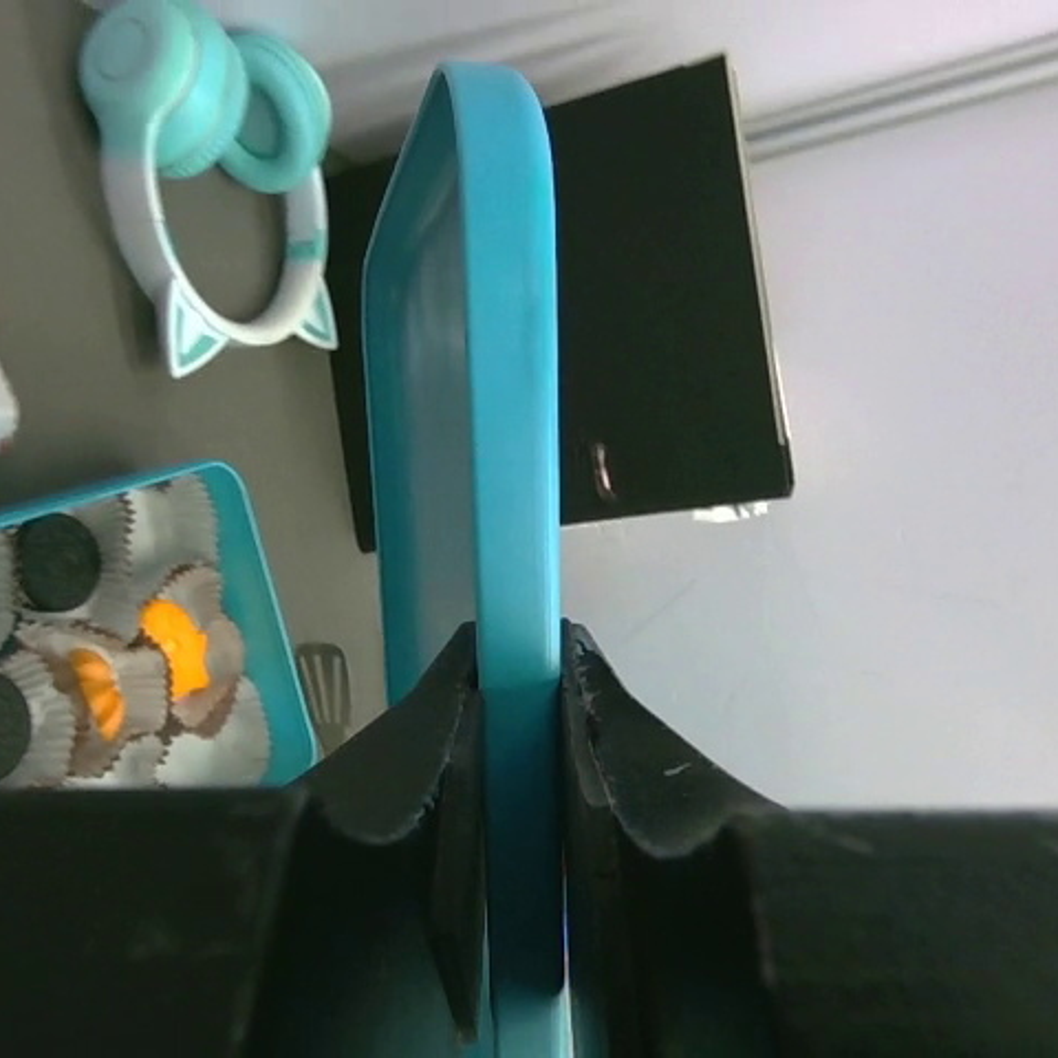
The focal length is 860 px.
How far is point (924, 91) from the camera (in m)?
0.720
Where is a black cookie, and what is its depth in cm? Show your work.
Location: (58, 552)
Endpoints: (16, 563), (100, 563)
Size in pixels = 100 - 16 = 84 px
True size ≈ 4.0 cm
Distance from the camera = focal length × true size / size in pixels = 860 × 4.0 / 84 = 41.0 cm
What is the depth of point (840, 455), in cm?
79.1
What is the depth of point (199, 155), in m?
0.456
